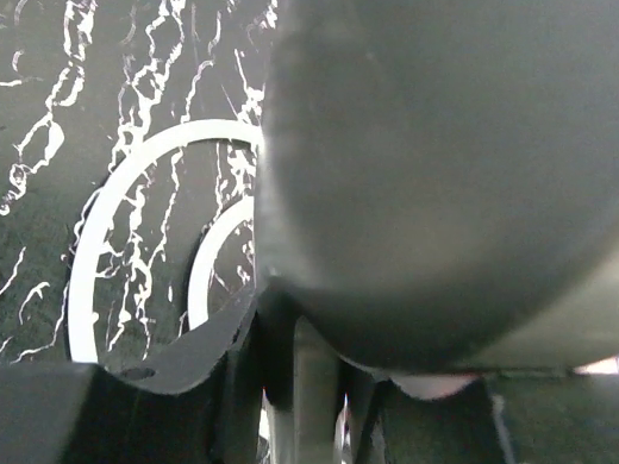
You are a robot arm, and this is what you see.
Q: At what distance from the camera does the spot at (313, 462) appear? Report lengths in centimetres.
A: 10.2 centimetres
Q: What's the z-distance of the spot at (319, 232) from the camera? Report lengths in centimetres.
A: 7.8 centimetres
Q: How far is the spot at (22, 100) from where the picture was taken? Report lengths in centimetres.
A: 29.9 centimetres
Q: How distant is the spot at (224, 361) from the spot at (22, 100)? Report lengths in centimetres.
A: 30.0 centimetres
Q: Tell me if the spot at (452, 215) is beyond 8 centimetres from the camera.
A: no
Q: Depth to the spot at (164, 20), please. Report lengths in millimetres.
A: 401 millimetres
